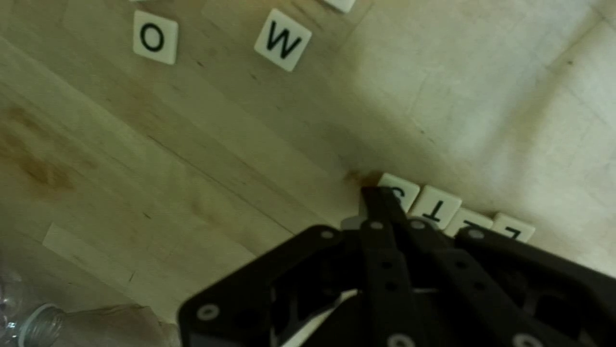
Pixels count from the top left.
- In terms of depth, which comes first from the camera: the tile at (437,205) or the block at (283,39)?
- the block
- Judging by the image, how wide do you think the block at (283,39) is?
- roughly 19 mm
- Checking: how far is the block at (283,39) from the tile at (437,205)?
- roughly 104 mm
